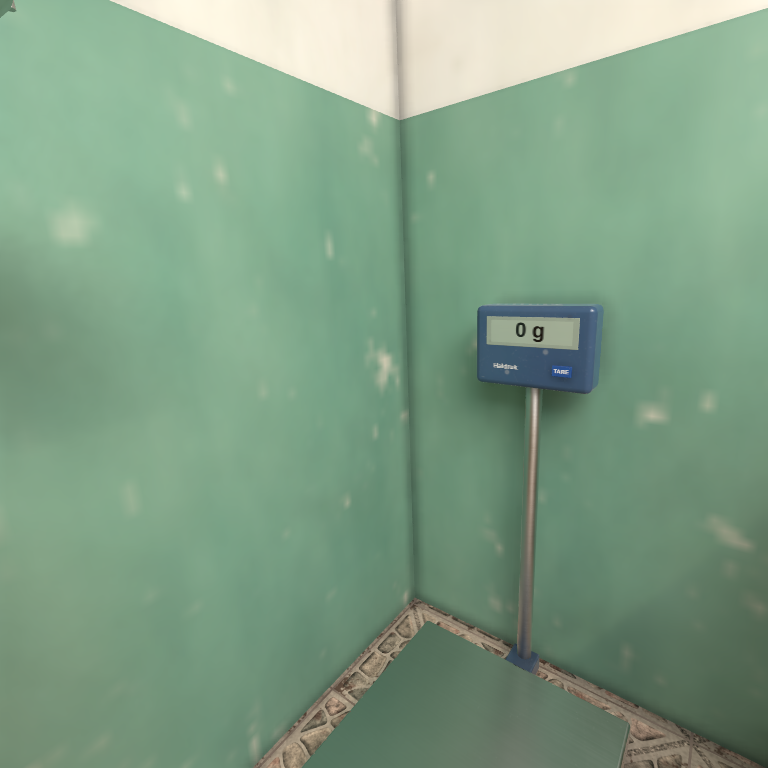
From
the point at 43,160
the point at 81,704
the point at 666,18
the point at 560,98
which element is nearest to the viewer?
the point at 43,160

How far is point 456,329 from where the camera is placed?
39.78 inches

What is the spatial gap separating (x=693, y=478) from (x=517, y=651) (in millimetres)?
553

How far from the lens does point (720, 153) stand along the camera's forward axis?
0.670m

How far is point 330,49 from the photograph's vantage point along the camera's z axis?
80.9cm

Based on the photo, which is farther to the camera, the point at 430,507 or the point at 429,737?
the point at 430,507

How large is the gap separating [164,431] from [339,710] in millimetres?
749

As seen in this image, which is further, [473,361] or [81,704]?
[473,361]

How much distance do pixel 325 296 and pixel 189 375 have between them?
1.028ft

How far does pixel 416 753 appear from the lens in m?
0.790

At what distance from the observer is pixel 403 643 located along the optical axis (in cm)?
112.4

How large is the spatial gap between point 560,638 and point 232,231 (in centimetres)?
110.0

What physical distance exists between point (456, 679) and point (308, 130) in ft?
3.689

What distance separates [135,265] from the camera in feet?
1.919

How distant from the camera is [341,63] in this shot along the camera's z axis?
83.4cm

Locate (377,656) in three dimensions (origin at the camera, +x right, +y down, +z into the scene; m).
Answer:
(-0.016, 0.674, 1.089)

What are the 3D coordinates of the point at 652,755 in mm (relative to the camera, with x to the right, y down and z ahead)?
(514, 711, 843)

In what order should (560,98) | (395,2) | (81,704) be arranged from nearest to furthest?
(81,704) → (560,98) → (395,2)

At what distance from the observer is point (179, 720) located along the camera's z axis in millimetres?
714

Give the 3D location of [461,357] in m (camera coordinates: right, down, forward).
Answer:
(0.179, -0.061, 1.018)

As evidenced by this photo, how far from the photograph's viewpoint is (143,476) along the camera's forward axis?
62.4 cm

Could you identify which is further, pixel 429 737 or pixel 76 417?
pixel 429 737

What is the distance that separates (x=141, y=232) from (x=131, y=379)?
0.197 meters
